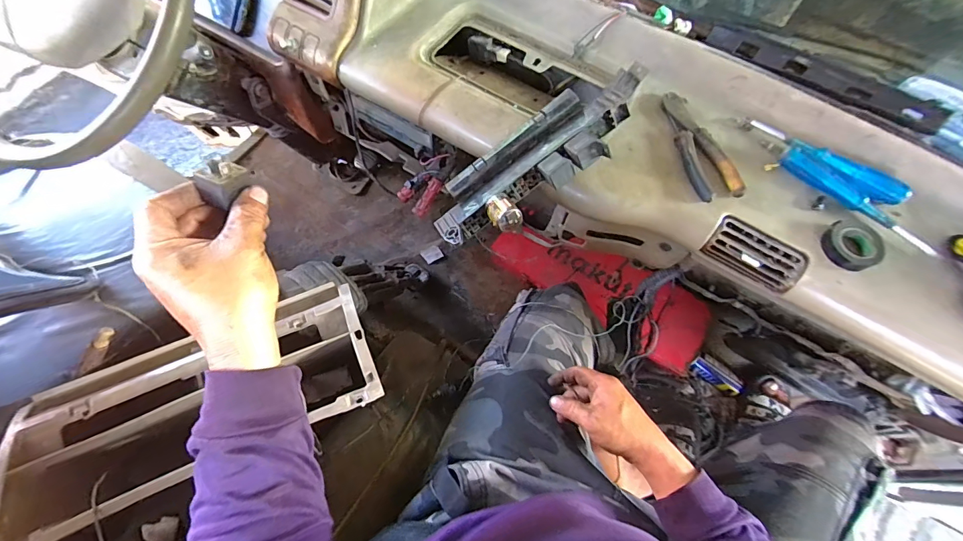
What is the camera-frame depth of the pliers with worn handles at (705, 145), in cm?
53.6
